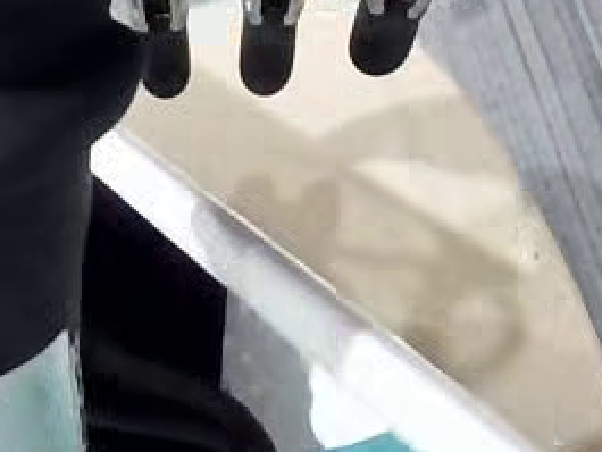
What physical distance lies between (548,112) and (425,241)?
45.9 cm

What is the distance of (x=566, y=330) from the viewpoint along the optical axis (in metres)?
0.201

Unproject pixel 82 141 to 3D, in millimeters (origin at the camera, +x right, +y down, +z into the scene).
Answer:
(-18, -7, 55)

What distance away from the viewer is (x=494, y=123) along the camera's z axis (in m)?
0.639

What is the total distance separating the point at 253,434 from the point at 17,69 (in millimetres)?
187

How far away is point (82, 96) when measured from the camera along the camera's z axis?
0.052 metres

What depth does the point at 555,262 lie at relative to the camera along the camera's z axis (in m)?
0.204

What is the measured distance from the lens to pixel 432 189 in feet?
0.684

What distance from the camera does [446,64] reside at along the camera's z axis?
66.3cm

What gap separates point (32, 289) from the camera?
0.182 ft

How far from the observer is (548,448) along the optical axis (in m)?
0.194

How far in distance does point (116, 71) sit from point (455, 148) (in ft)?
0.539

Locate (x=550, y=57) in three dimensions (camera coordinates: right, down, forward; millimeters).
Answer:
(203, -142, 631)

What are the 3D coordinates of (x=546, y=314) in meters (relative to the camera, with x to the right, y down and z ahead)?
(0.063, 0.023, 0.202)

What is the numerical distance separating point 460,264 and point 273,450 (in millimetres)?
79

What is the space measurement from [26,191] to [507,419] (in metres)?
0.172

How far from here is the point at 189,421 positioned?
21.3 cm
